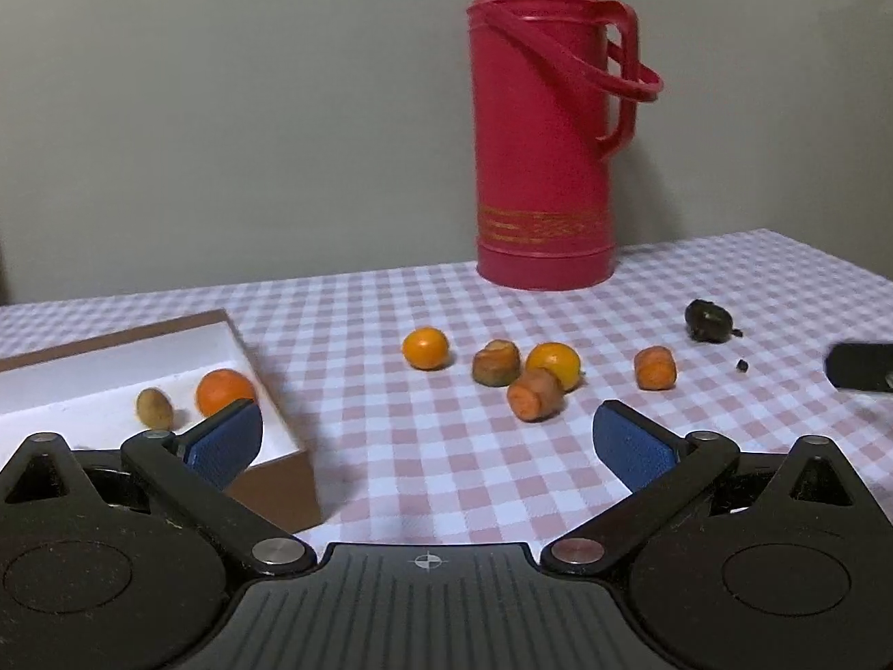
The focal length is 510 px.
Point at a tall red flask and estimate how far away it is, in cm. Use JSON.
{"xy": [540, 47], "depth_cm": 40.5}
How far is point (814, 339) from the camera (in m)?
0.345
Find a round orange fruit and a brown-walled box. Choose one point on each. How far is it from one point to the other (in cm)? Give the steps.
Round orange fruit: pixel (427, 346), depth ≈ 36.1 cm
Brown-walled box: pixel (78, 389), depth ≈ 32.1 cm
Offset in the image plane ≈ 27.3 cm
Depth offset = 36.1 - 32.1 = 4.0 cm
Distance = sqrt(offset in the image plane^2 + depth offset^2) = sqrt(27.3^2 + 4.0^2) = 27.6 cm
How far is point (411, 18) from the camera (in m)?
0.548
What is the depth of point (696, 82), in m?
0.604
